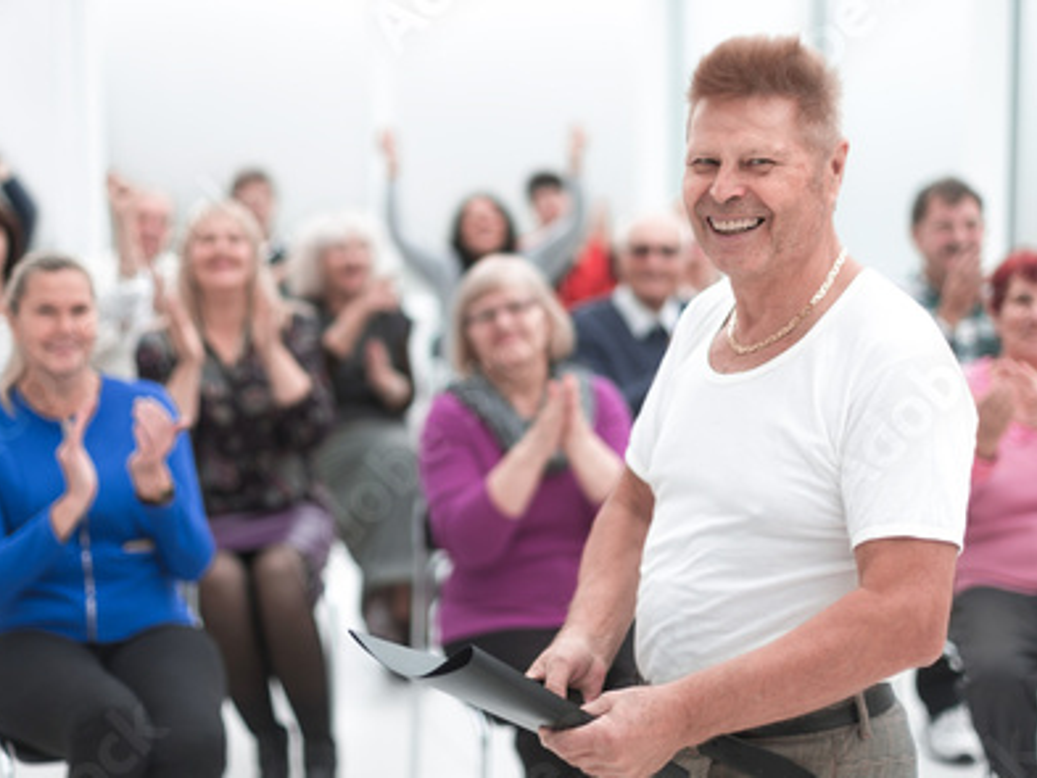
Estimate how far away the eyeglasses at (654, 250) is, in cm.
364.6
